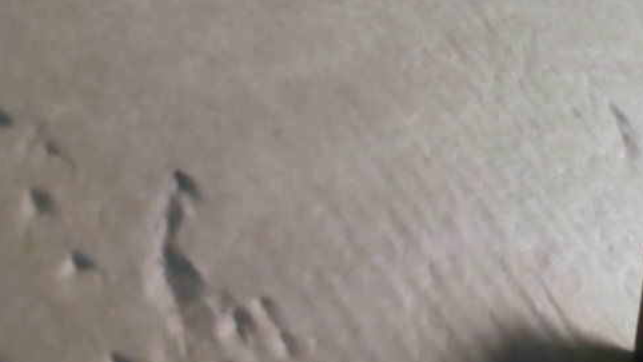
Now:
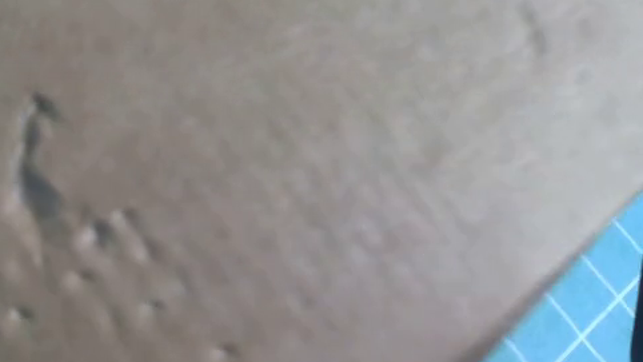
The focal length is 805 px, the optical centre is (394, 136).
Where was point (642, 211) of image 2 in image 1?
out of view
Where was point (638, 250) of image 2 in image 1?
out of view
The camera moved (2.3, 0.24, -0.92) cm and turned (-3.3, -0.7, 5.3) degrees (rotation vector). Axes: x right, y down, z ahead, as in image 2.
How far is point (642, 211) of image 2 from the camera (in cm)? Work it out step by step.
Match in image 1: out of view, so can't triangulate
Depth: about 54.7 cm
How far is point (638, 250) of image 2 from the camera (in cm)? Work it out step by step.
Match in image 1: out of view, so can't triangulate
Depth: about 52.6 cm
